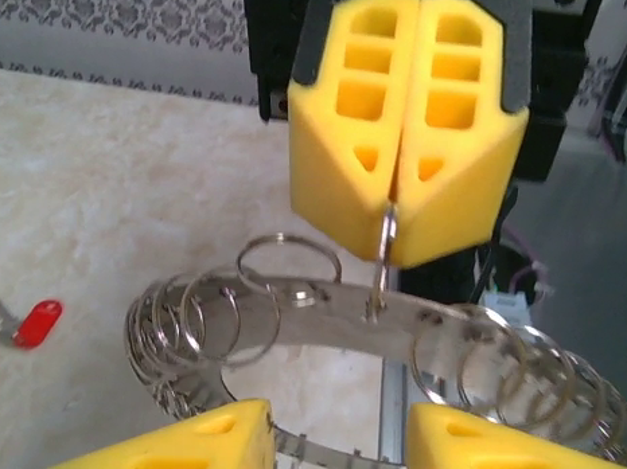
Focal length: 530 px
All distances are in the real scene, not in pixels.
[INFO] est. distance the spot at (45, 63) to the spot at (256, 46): 740 millimetres
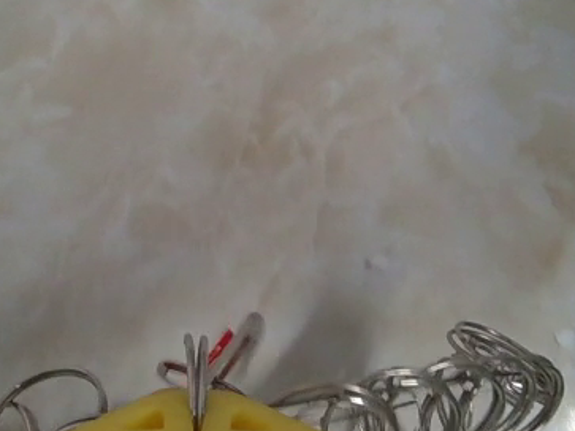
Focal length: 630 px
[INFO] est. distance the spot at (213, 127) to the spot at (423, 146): 87 millimetres
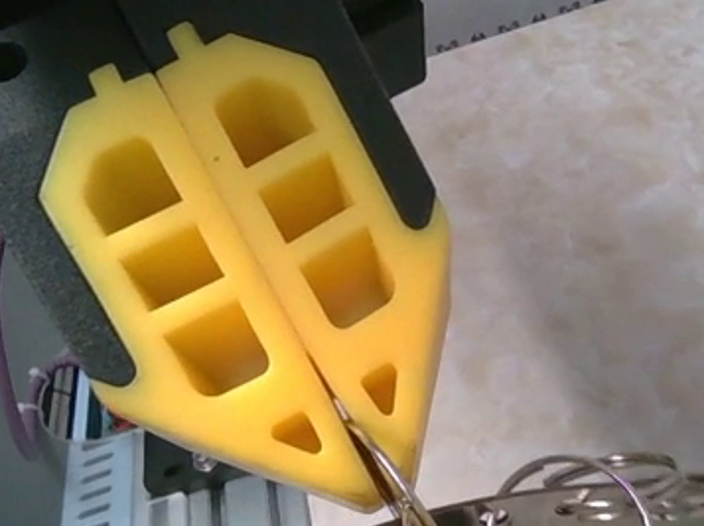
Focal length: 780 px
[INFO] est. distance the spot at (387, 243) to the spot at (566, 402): 298 millimetres
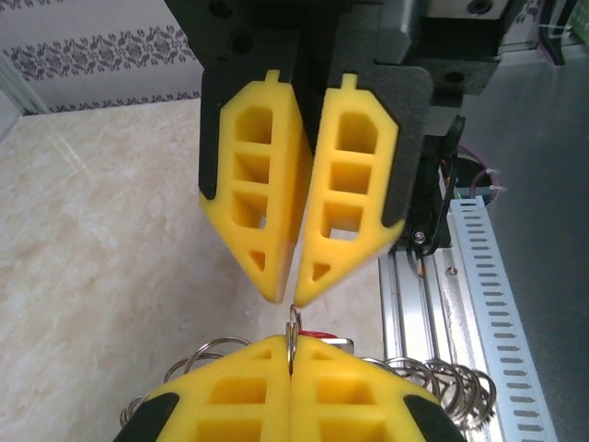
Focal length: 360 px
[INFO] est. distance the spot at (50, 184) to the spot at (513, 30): 808 millimetres
